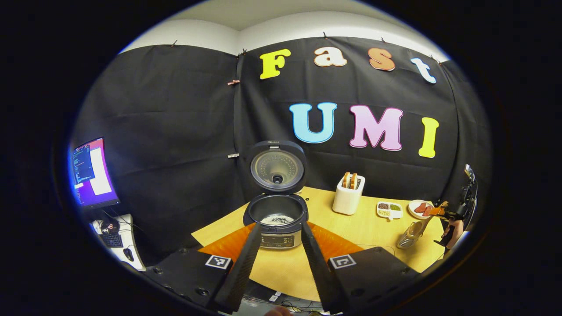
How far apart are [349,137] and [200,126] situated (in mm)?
1052

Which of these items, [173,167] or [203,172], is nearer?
[173,167]

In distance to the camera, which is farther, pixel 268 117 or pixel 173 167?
pixel 268 117

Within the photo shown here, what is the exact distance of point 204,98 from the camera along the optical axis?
87.2 cm

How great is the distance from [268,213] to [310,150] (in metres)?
0.602

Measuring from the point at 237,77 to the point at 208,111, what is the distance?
519 mm

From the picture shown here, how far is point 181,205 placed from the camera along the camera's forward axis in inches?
30.10

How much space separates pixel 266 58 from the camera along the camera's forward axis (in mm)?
931

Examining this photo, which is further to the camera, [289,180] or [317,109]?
[317,109]

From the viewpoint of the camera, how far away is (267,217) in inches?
22.58

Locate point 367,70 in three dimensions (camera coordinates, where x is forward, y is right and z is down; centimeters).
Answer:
(64.1, 56.2, -69.5)

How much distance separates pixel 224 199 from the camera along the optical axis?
1111 mm

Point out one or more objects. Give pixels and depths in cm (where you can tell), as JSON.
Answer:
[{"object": "black rice cooker", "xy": [276, 215], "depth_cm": 58.7}, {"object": "metal mesh chopstick holder", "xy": [410, 235]}]

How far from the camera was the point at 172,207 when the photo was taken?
69.8 centimetres

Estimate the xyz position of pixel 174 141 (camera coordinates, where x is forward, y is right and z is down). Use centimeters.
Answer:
(72.2, -72.6, -14.6)

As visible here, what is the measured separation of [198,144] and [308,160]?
825 mm

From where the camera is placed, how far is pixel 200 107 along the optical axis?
860 millimetres

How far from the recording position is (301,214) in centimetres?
44.8
